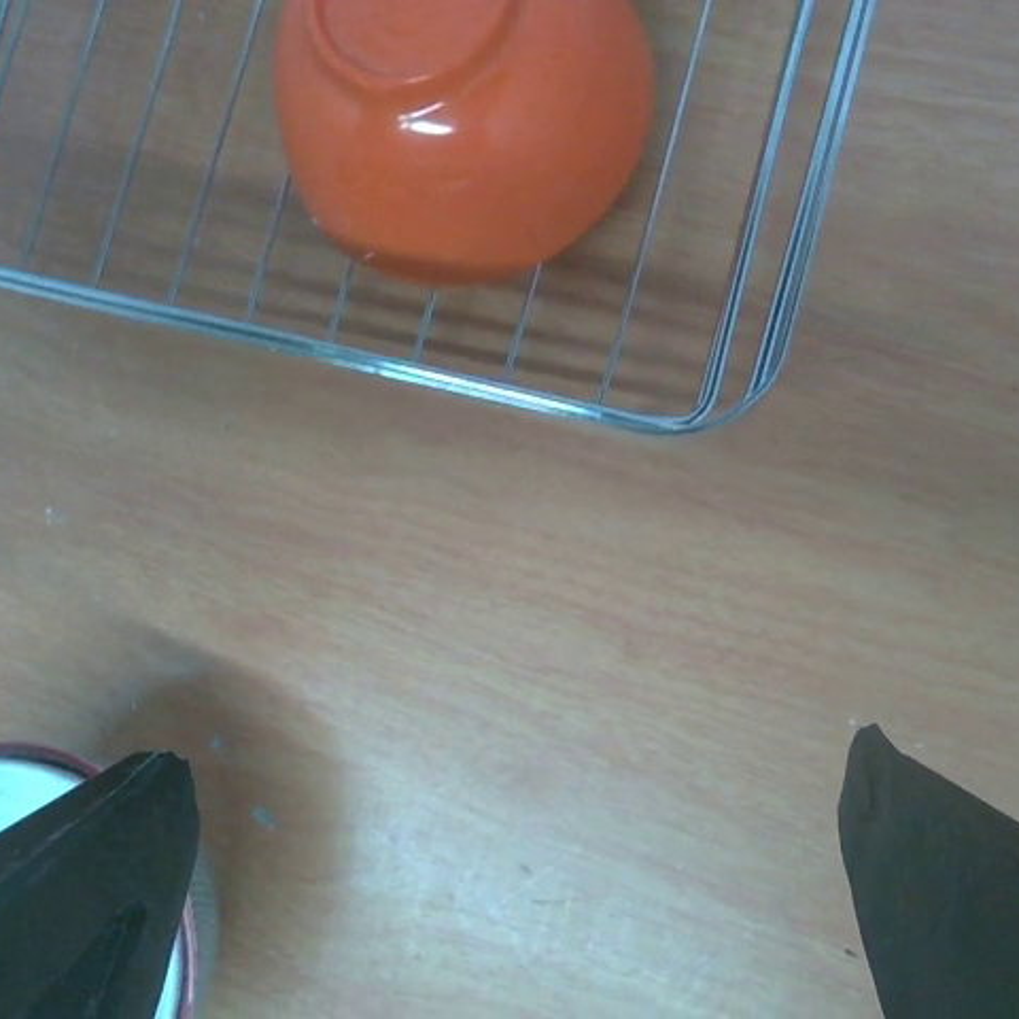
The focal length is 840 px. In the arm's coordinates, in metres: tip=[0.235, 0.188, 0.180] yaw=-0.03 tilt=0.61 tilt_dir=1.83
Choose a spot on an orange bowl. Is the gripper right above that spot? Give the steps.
Orange bowl: pixel (465, 136)
Where the gripper would land: (625, 683)
Offset right in the picture ~ -0.033 m
Offset up in the picture ~ 0.142 m
Picture right, in the arm's axes = (cos(yaw), sin(yaw)) = (cos(-0.03), sin(-0.03)) = (1.000, -0.030)
Picture up, in the arm's axes = (-sin(yaw), cos(yaw)) = (0.030, 1.000)
Move = offset right * picture right + offset up * picture up = -0.033 * (1.000, -0.030) + 0.142 * (0.030, 1.000) = (-0.029, 0.143) m
Target = tip + move = (0.235, 0.188) + (-0.029, 0.143) = (0.206, 0.331) m
Length of the move = sqrt((-0.029)**2 + 0.143**2) = 0.146 m
Lined up (within 0.02 m)? 0.146 >= 0.02, so no
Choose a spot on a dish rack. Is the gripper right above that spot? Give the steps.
Dish rack: pixel (64, 149)
Where the gripper would land: (625, 683)
Offset right in the picture ~ -0.213 m
Offset up in the picture ~ 0.199 m
Picture right, in the arm's axes = (cos(yaw), sin(yaw)) = (cos(-0.03), sin(-0.03)) = (1.000, -0.030)
Picture up, in the arm's axes = (-sin(yaw), cos(yaw)) = (0.030, 1.000)
Move = offset right * picture right + offset up * picture up = -0.213 * (1.000, -0.030) + 0.199 * (0.030, 1.000) = (-0.207, 0.205) m
Target = tip + move = (0.235, 0.188) + (-0.207, 0.205) = (0.028, 0.393) m
Length of the move = sqrt((-0.207)**2 + 0.205**2) = 0.291 m
Lined up (within 0.02 m)? 0.291 >= 0.02, so no
